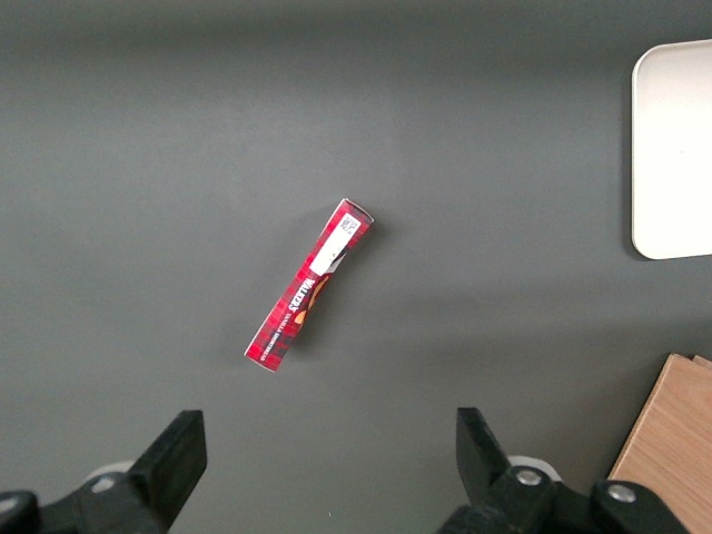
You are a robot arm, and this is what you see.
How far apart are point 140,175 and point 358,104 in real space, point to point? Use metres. approx. 0.295 metres
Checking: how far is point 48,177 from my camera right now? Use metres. approx. 0.556 metres
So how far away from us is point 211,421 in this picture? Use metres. approx. 0.612 metres
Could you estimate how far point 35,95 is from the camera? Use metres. approx. 0.538 metres
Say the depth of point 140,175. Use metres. approx. 0.555 metres
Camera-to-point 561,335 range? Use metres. approx. 0.592 metres
